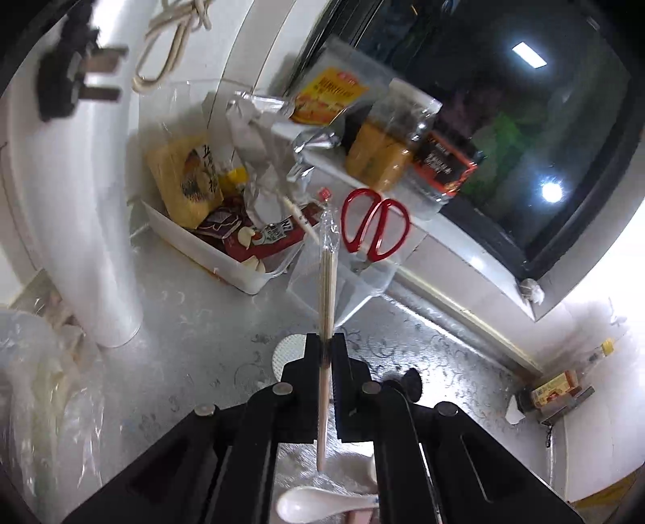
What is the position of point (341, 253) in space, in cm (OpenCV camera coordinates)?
(2.4, -2.9, 30.3)

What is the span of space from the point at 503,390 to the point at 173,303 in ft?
1.925

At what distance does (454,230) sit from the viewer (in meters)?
0.365

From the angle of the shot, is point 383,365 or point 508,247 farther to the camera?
point 508,247

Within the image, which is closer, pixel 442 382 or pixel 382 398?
pixel 382 398

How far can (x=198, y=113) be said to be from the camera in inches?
9.85

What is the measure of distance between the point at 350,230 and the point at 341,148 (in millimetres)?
132

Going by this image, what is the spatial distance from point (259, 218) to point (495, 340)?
18.20 inches

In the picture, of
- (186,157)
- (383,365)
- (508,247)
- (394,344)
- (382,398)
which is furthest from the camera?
(508,247)

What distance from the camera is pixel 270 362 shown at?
0.814ft

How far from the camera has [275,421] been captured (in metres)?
0.059

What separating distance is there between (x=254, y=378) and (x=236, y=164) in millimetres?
282

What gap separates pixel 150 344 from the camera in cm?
19.9

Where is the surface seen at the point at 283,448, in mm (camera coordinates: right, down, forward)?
(-37, 164, 194)

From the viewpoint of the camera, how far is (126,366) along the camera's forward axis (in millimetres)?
172

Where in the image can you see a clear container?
[354,290]

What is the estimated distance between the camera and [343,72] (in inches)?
10.78

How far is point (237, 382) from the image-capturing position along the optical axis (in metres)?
0.219
